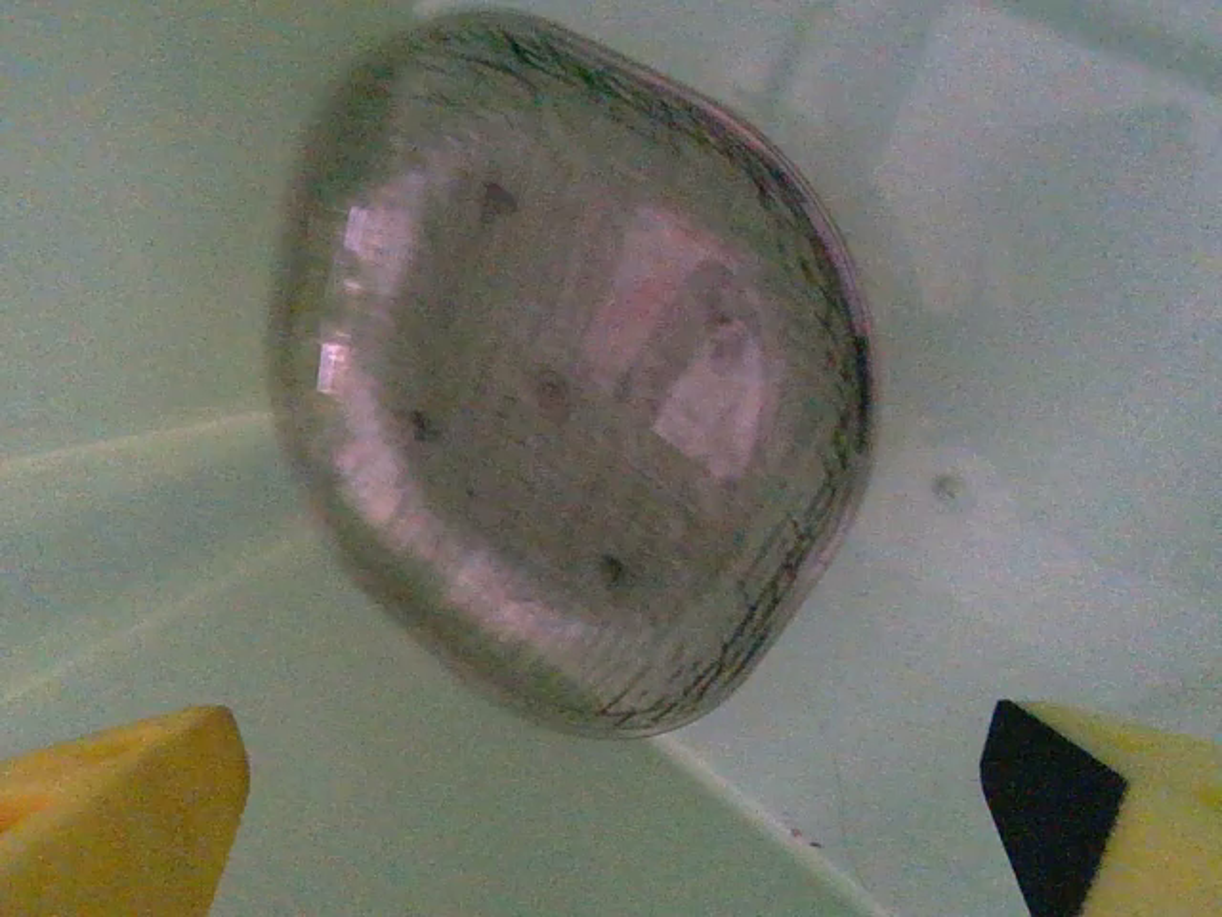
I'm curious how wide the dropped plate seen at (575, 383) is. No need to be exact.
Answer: 150 millimetres
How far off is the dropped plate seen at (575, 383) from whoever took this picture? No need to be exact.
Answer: 177 millimetres
